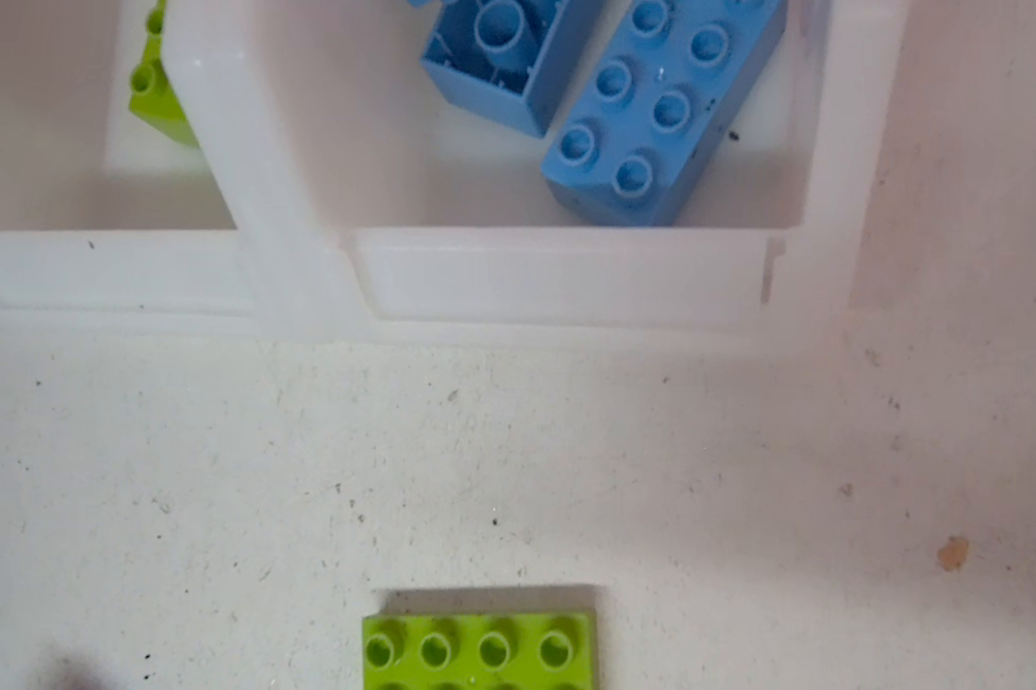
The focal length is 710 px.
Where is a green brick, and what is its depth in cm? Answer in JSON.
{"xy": [480, 666], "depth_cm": 18.4}
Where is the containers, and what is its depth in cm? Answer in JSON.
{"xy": [568, 278], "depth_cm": 15.3}
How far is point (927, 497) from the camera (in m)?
0.168
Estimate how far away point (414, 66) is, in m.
0.190
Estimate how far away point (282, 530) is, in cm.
21.3
